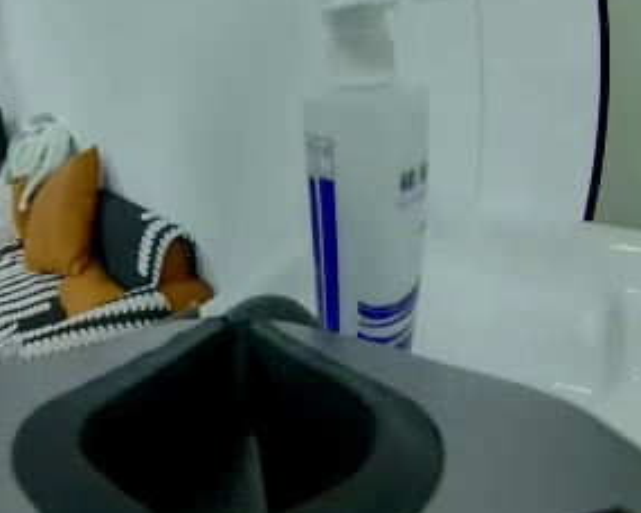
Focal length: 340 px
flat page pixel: no flat page in view
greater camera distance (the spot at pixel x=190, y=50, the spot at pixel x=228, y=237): spot at pixel x=228, y=237
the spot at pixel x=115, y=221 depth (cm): 79.3
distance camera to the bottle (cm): 14.3
